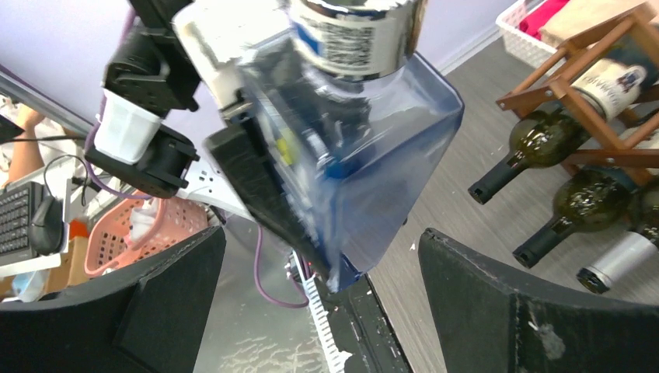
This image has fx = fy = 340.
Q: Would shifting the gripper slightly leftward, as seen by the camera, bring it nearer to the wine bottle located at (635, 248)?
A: no
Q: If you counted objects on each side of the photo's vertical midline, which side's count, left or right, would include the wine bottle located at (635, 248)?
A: right
